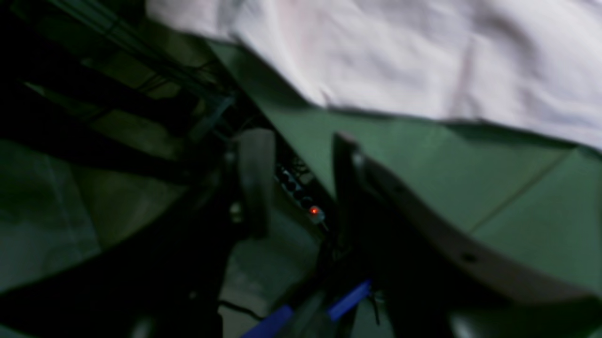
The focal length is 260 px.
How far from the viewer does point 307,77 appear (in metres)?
0.221

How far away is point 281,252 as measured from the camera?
0.974 metres

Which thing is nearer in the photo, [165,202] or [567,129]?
[567,129]

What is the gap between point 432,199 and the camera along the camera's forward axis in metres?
0.184

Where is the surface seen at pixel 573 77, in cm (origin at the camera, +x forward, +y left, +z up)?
(16.2, -17.4, 5.9)

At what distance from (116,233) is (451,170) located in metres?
1.485

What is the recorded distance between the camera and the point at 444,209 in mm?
181

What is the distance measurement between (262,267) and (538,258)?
3.067 feet

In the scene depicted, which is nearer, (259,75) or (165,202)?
(259,75)

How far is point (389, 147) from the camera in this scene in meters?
0.199

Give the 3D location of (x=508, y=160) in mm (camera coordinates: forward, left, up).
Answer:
(172, -139, 6)

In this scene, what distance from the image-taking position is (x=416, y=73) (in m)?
0.199

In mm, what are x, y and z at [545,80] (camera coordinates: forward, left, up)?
(167, -160, 58)

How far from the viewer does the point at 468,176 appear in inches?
7.04

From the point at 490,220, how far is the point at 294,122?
0.162m

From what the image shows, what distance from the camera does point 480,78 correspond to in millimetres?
182

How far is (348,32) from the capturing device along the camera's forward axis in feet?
0.719

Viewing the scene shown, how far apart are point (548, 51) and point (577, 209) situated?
0.344 ft

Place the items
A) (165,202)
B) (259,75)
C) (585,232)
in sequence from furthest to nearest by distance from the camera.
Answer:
(165,202) > (259,75) > (585,232)

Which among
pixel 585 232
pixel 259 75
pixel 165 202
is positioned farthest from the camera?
pixel 165 202

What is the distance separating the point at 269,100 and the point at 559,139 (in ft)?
0.695

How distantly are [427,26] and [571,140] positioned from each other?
125mm
